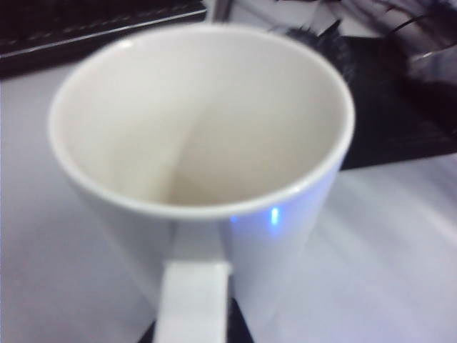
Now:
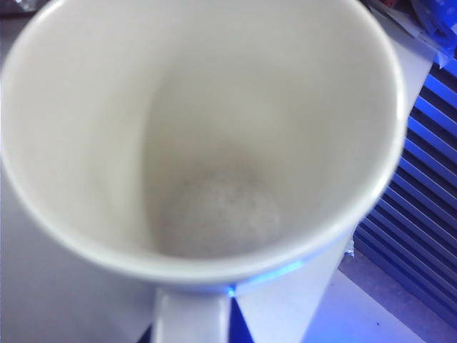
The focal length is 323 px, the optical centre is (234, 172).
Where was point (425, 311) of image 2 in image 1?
out of view
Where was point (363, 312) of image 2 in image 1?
out of view
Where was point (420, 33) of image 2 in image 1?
out of view
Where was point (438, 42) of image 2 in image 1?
out of view
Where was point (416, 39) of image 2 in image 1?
out of view
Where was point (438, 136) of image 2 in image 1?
out of view
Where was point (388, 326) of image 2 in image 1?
out of view
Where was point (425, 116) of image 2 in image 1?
out of view
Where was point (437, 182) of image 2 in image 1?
out of view
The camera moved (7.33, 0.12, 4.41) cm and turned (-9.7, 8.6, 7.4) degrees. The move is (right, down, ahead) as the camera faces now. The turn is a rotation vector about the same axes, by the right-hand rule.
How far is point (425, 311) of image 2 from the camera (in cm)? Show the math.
Same point in image 1: out of view, so can't triangulate
Estimated depth ≈ 106.8 cm
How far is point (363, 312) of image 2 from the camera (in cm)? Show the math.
Same point in image 1: out of view, so can't triangulate
Estimated depth ≈ 100.1 cm
